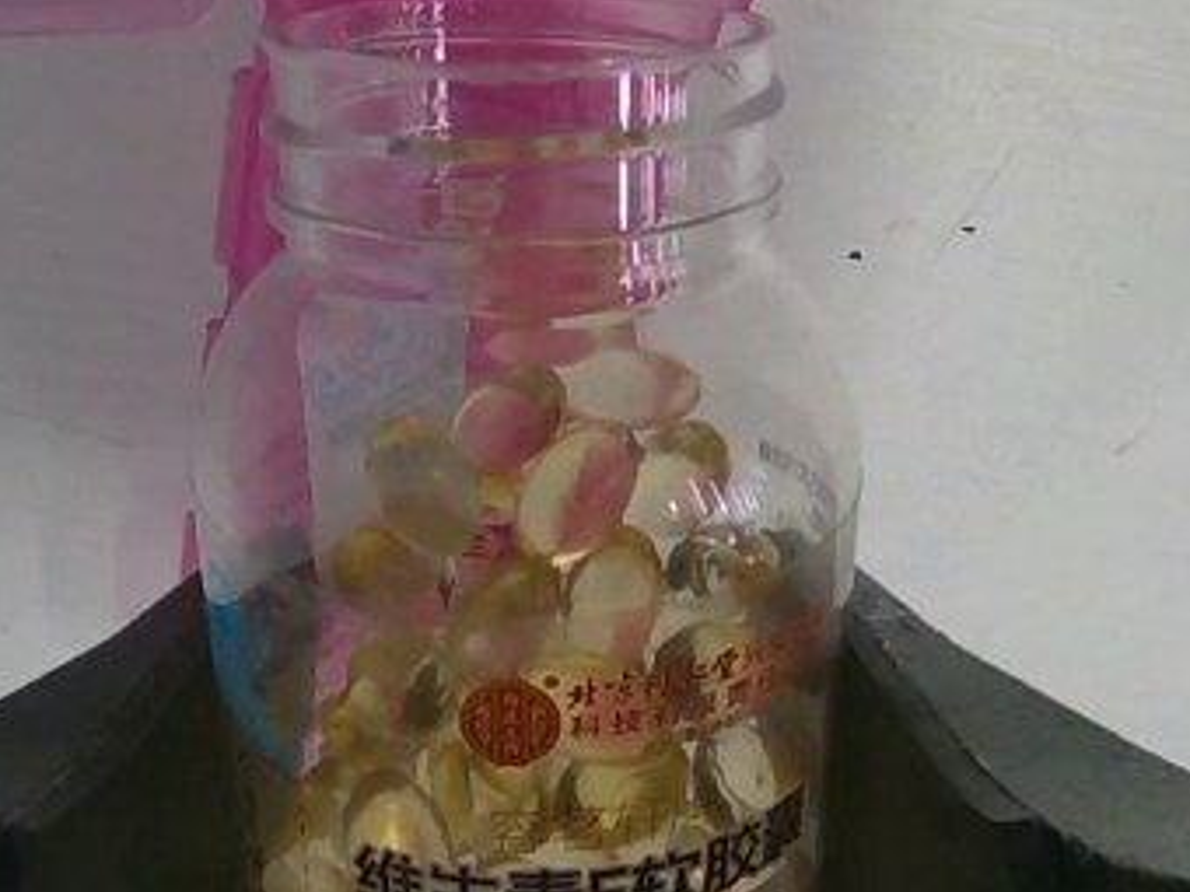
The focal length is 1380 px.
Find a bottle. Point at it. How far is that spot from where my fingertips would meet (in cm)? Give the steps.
Where the fingertips would meet: pixel (538, 540), depth ≈ 14.9 cm
Bottle: pixel (526, 463), depth ≈ 9.0 cm
Ahead = object depth - fingertip depth = 9.0 - 14.9 = -5.9 cm
Right of the fingertips ≈ 0.0 cm
Down from the fingertips ≈ -1.2 cm
Total distance = √(ahead² + right² + down²) = √((-5.9)² + 0.0² + (-1.2)²) = 6.0 cm
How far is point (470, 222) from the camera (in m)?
0.09
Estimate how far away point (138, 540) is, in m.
0.18
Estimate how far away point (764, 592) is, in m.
0.10
